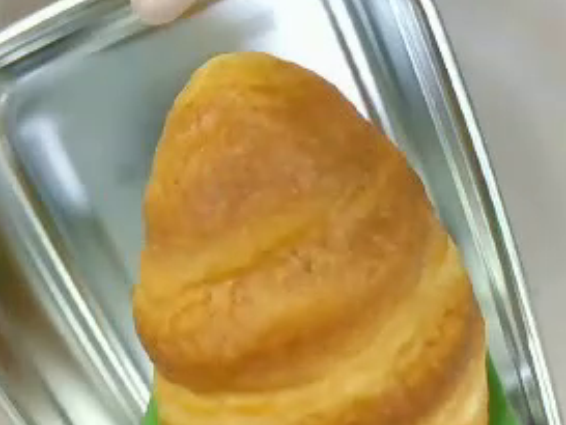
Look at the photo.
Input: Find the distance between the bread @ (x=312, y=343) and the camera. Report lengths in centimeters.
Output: around 10.0 cm
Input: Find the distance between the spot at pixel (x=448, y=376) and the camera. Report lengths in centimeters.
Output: around 10.6 cm
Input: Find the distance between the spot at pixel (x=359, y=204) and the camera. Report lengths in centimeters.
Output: around 10.2 cm
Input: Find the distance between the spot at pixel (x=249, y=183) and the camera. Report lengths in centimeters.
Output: around 10.0 cm
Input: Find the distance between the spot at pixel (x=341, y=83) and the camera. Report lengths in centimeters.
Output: around 20.7 cm
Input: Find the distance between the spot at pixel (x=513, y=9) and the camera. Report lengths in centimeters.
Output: around 20.4 cm
